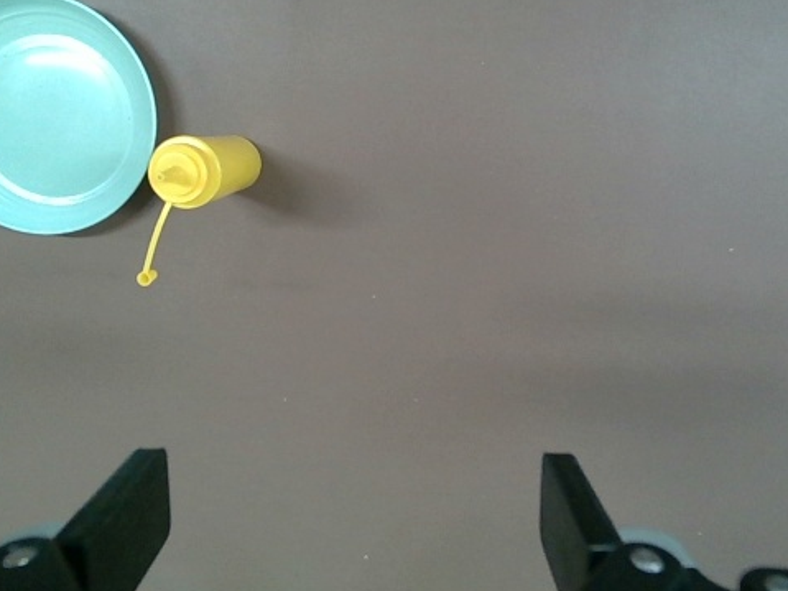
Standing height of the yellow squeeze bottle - 153 millimeters
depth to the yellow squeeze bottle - 410 millimeters
